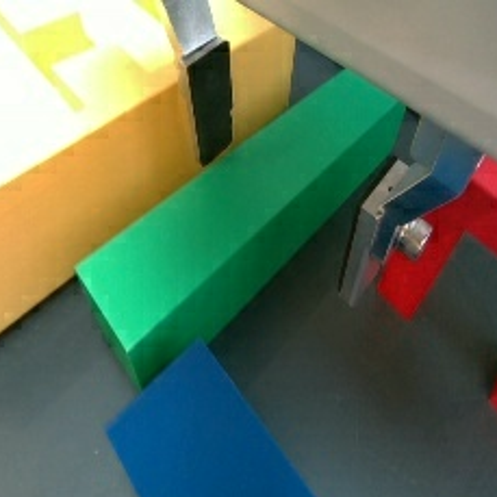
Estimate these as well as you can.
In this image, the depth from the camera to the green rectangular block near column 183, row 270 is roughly 0.130 m.
